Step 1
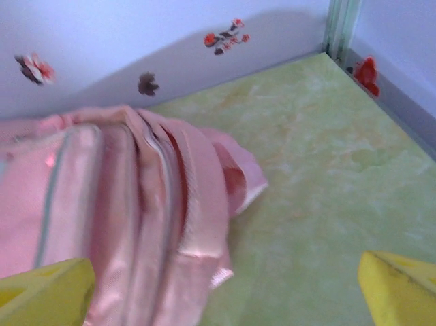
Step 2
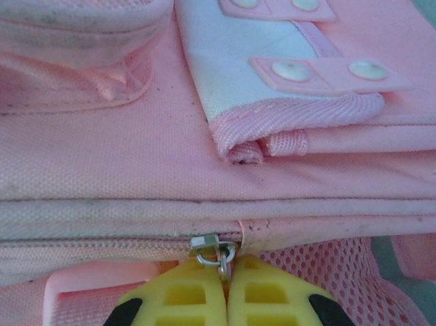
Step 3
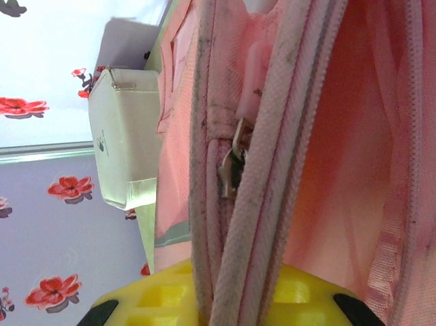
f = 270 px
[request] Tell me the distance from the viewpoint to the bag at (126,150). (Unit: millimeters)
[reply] Roughly 439 mm.
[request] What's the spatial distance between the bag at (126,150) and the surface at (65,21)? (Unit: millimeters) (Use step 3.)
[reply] It comes to 225 mm.
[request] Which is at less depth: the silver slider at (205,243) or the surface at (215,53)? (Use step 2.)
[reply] The silver slider at (205,243) is nearer.
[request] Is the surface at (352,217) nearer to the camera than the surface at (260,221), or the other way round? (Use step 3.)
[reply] The closer one is the surface at (260,221).
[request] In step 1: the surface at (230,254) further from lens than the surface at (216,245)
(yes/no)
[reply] Yes
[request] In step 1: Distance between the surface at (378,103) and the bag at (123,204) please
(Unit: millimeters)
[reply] 400 mm or so.
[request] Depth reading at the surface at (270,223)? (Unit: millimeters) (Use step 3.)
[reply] 62 mm, roughly.
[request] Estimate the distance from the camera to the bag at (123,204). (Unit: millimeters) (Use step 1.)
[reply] Roughly 211 mm from the viewpoint.
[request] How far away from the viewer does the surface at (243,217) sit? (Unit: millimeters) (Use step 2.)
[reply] It's 73 mm away.
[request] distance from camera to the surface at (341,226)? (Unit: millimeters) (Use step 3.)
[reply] It's roughly 143 mm from the lens.
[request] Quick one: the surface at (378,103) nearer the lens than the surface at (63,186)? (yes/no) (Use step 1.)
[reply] No
